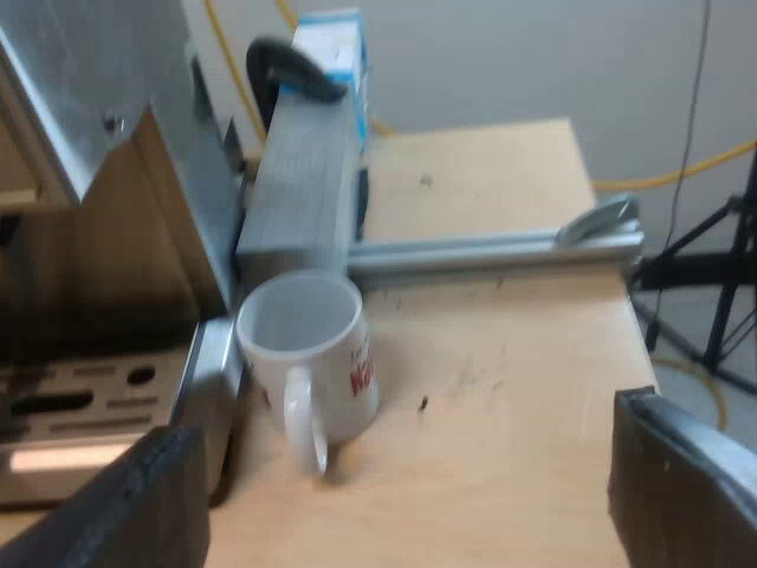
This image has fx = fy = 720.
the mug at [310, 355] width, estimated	0.073 m
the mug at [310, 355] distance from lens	0.434 m
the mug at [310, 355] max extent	0.121 m
